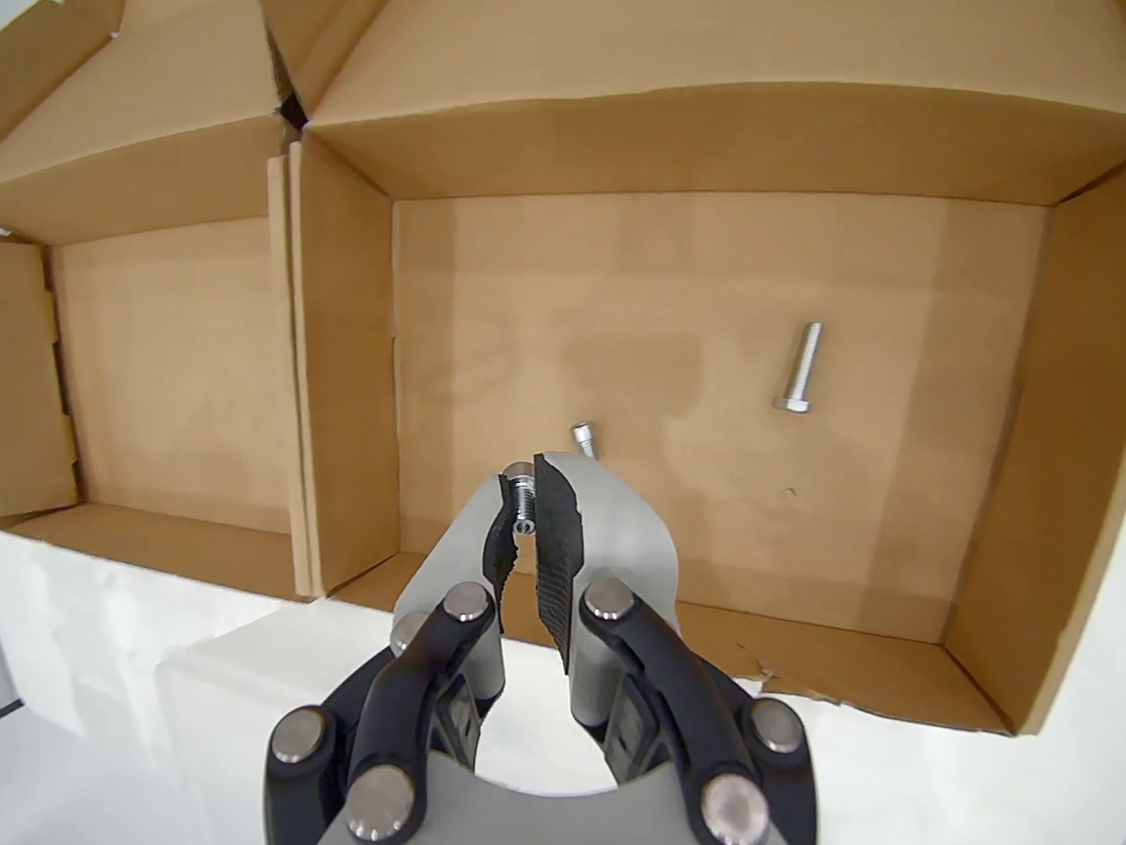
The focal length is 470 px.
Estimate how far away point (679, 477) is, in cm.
24.1
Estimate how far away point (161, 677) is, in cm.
41.0
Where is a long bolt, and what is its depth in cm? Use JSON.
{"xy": [796, 386], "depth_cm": 20.9}
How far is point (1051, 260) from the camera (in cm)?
17.3
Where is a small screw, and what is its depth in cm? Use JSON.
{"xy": [523, 480], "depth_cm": 13.0}
